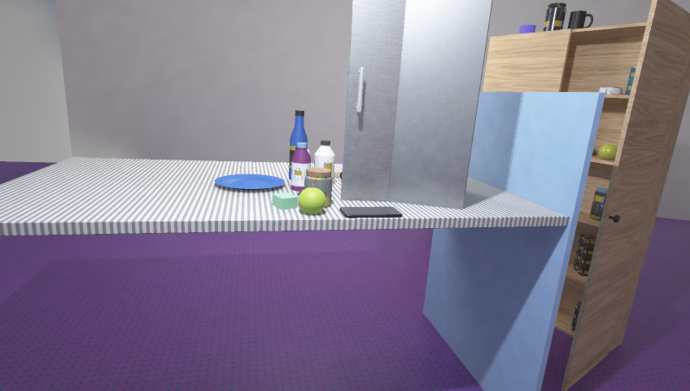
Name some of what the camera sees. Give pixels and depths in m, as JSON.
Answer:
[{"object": "block", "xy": [285, 201], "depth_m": 0.982}, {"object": "plate", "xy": [249, 182], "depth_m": 1.243}, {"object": "phone", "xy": [370, 212], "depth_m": 0.986}, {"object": "bottle", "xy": [299, 166], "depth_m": 1.164}]

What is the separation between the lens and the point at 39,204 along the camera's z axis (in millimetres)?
900

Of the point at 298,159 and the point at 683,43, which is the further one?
the point at 683,43

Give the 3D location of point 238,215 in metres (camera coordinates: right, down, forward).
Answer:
(-0.249, 0.047, 0.919)

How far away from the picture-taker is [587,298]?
55.86 inches

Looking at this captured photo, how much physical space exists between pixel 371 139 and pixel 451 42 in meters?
0.319

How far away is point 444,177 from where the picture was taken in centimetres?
108.7

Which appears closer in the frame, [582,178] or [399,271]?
[582,178]

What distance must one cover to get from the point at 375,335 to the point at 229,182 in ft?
3.379

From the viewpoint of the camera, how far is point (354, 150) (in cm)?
107.9

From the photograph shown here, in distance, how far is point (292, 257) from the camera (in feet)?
8.506

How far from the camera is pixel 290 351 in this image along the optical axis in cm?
165.1

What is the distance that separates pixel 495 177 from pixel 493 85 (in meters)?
0.896

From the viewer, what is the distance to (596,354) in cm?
165.3

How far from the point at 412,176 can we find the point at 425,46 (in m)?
0.345

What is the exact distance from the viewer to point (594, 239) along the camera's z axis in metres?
1.864

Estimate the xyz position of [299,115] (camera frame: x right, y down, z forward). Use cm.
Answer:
(-15.1, -26.3, 128.9)

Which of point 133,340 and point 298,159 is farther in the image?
point 133,340
